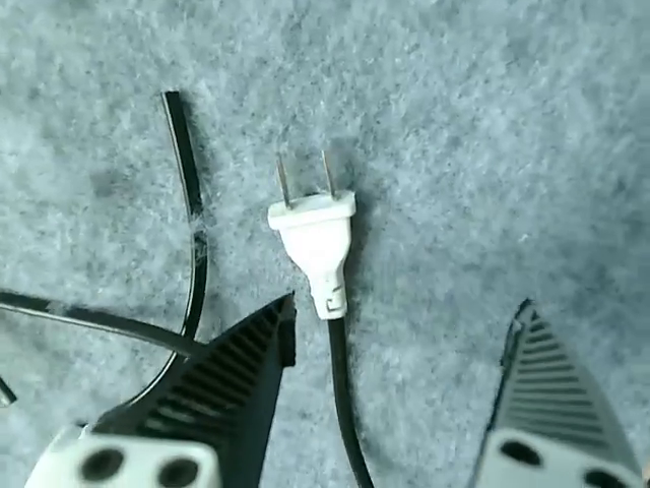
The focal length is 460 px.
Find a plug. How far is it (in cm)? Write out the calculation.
Location: (312, 224)
Edges: (280, 232), (350, 238)
Apparent size = √((350 − 280)² + (238 − 232)²) = 70 px
True size ≈ 1.9 cm
Depth = focal length × true size / apparent size = 460 × 1.9 / 70 = 12.5 cm
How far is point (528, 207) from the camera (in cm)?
12.2
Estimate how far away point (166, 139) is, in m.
0.118
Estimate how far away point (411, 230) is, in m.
0.127
